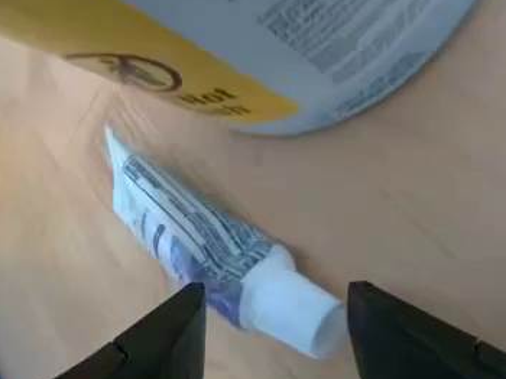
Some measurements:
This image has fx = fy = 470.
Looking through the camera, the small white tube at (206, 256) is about 139 mm away.
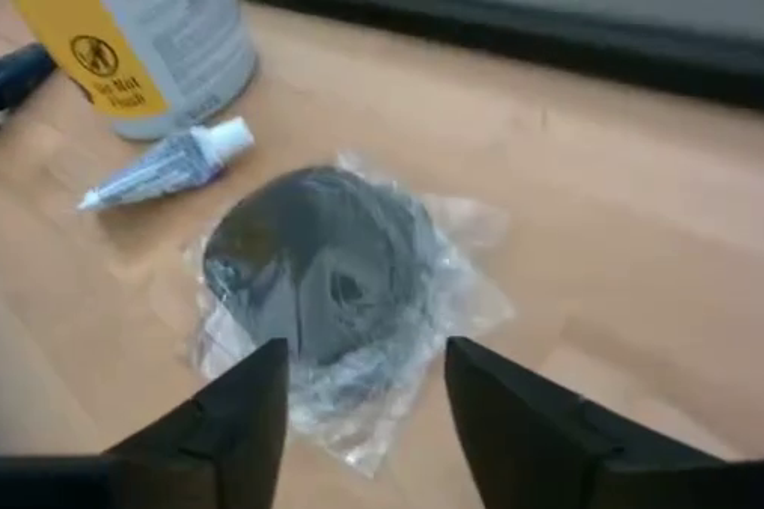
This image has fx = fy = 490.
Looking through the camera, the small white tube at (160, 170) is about 249 mm away.
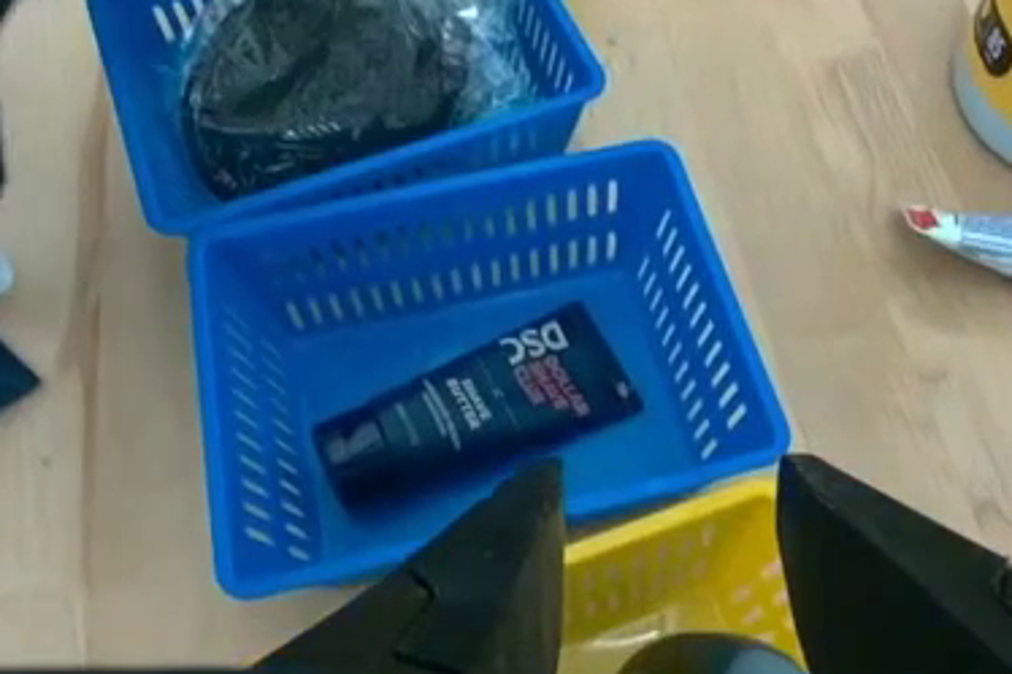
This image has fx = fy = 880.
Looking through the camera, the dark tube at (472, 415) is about 273 mm away.
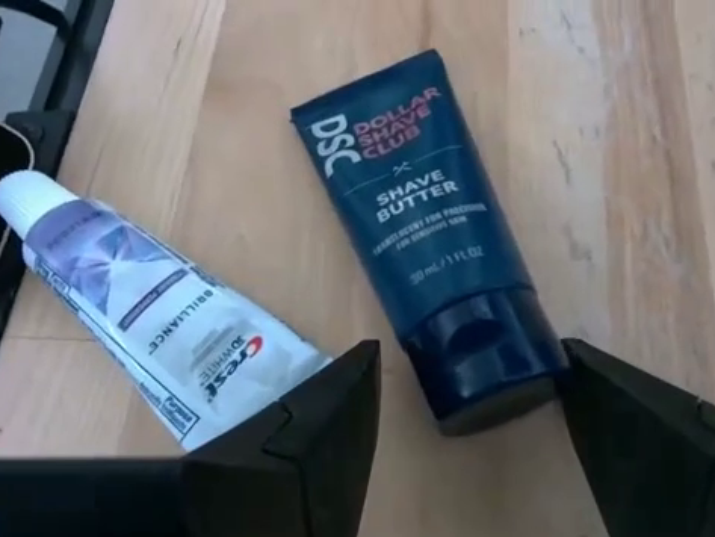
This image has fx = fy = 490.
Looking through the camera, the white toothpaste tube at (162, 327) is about 111 mm away.
